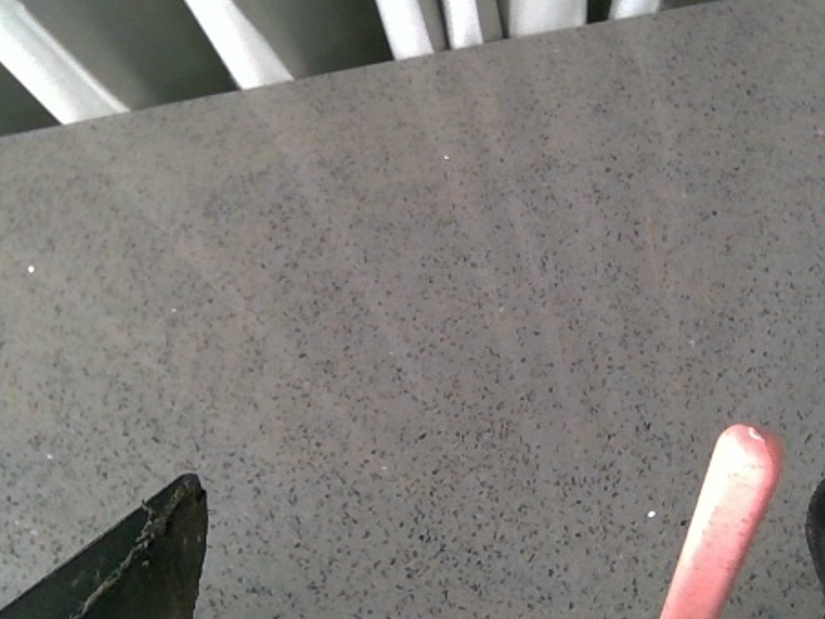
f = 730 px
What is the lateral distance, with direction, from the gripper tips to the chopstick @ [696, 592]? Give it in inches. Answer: My estimate is 1.0 inches to the right.
